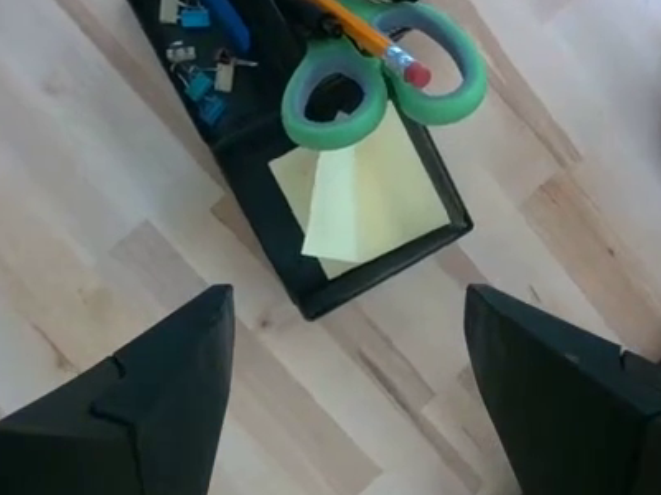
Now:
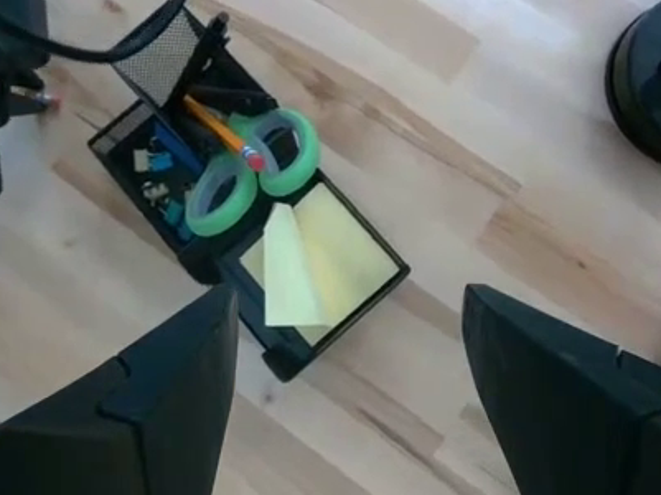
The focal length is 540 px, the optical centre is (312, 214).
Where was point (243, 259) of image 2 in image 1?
[273, 164]
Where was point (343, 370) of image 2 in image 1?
[353, 309]
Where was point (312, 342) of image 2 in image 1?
[330, 275]
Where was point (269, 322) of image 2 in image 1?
[305, 251]
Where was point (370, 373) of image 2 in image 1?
[379, 317]
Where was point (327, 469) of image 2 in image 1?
[312, 406]
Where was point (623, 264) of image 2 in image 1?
[648, 261]
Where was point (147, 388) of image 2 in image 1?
on the gripper
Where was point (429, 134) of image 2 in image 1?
[506, 73]
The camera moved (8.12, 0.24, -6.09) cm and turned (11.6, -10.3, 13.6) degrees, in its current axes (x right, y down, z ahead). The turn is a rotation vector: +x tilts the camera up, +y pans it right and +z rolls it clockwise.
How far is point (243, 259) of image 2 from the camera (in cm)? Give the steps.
Same point in image 1: (273, 164)
Lens distortion: small
Without the rotation = (273, 164) rotated by (-11.6, 10.3, -13.6) degrees = (372, 272)
Parallax in x = 372 - 243 = 129 px
Pixels from centre = 372 - 312 = 60 px
Depth = (focal length * move right - pixels from centre * move ahead) / parallax = (540 * 8.12 - 60 * (-6.09)) / 129 = (4384.8 - (-365.4)) / 129 = 4750.2 / 129 = 36.8 cm
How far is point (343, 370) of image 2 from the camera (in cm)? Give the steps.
Same point in image 1: (353, 309)
Lens distortion: small
Without the rotation = (353, 309) rotated by (-11.6, 10.3, -13.6) degrees = (495, 406)
Parallax in x = 495 - 343 = 152 px
Pixels from centre = 495 - 312 = 183 px
Depth = (focal length * move right - pixels from centre * move ahead) / parallax = (540 * 8.12 - 183 * (-6.09)) / 152 = (4384.8 - (-1114.47)) / 152 = 5499.27 / 152 = 36.2 cm
